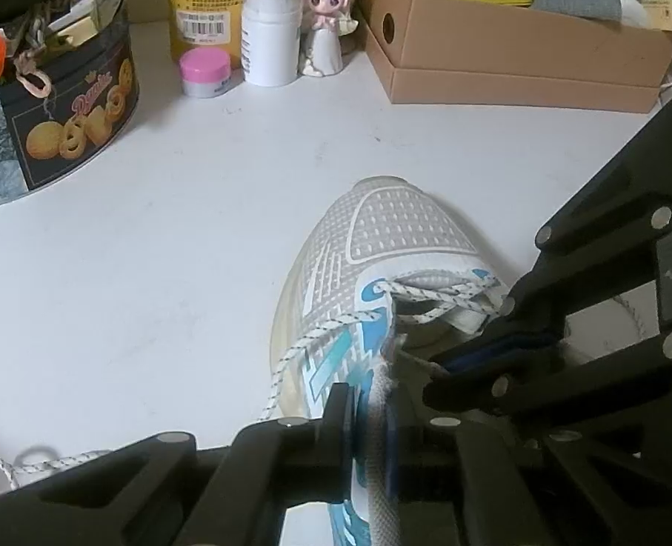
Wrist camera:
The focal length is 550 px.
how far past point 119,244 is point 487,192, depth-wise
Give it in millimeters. 61
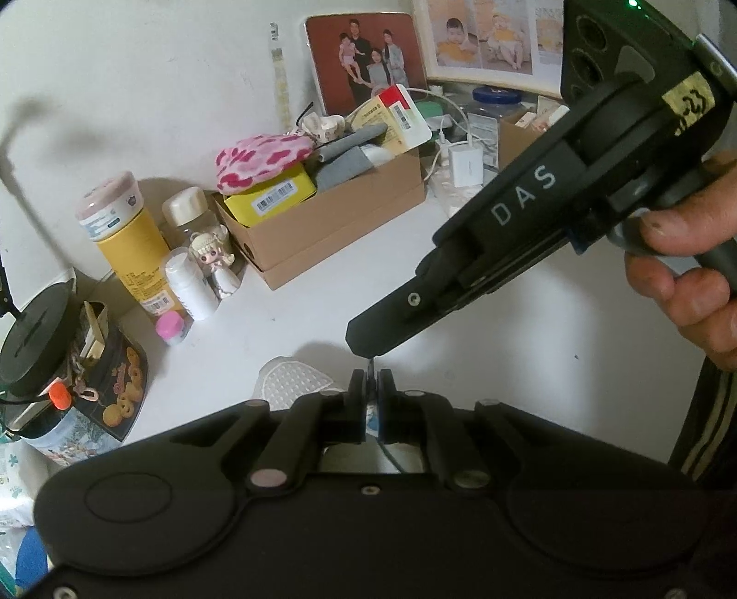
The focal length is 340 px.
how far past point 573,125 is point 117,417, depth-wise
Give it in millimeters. 232
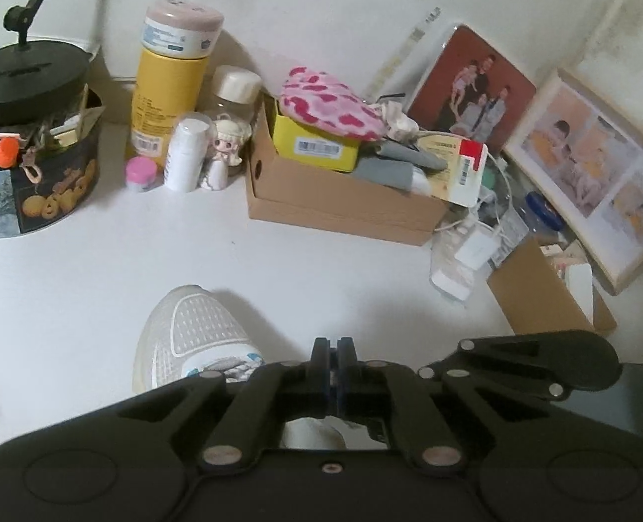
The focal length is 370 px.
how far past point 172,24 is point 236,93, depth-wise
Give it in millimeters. 130
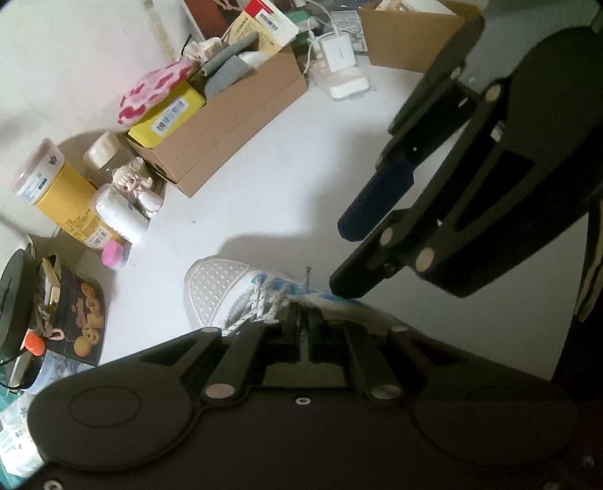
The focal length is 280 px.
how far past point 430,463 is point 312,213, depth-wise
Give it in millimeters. 271
